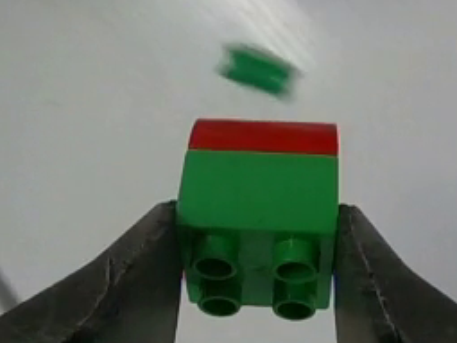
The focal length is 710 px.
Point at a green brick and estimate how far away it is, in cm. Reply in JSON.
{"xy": [255, 209], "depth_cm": 13.7}
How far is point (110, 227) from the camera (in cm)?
39.9
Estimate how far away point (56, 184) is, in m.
0.41
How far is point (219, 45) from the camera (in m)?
0.36
